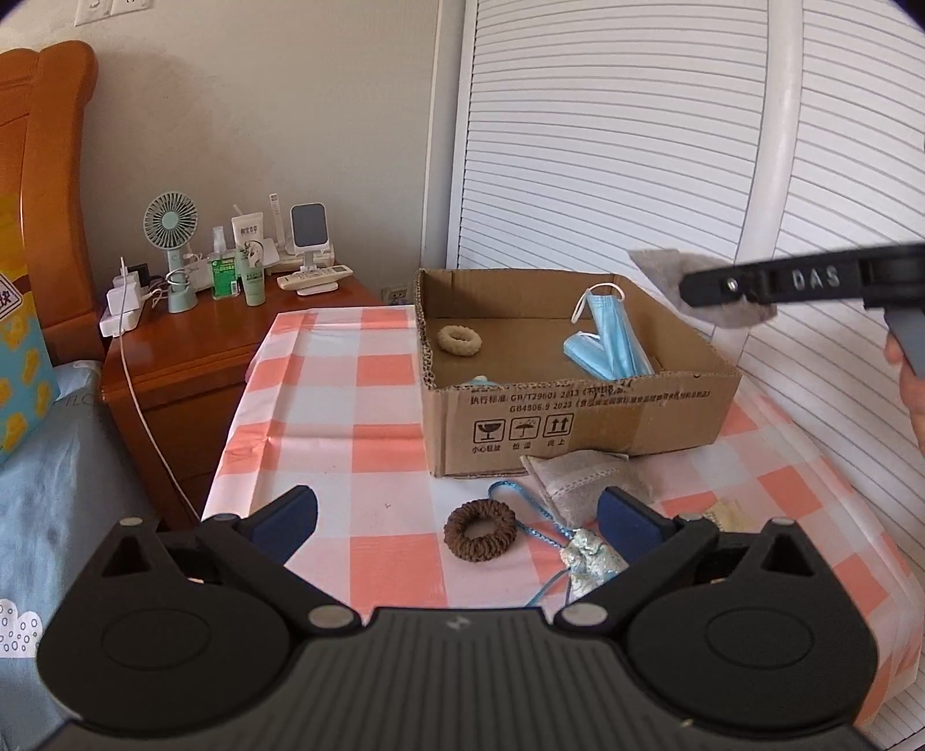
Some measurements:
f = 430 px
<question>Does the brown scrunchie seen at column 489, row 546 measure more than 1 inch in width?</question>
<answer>Yes</answer>
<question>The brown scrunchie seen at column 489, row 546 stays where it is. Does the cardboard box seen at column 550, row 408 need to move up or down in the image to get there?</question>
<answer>Down</answer>
